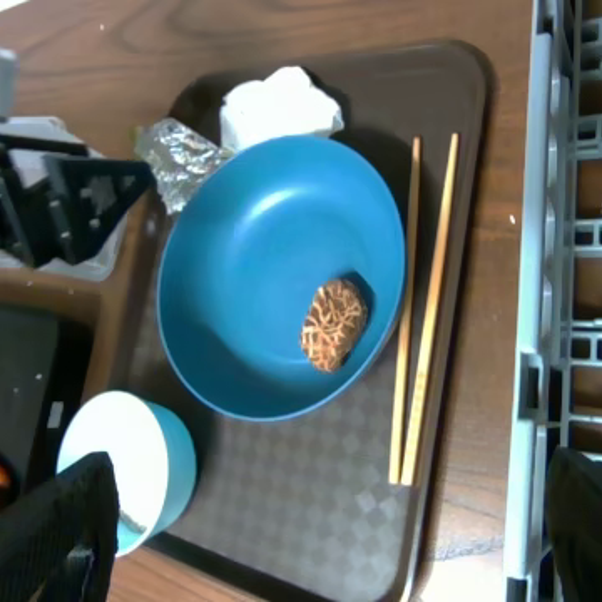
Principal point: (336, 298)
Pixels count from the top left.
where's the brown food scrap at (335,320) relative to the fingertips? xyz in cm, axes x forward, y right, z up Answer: (27.7, 0.0, 2.0)
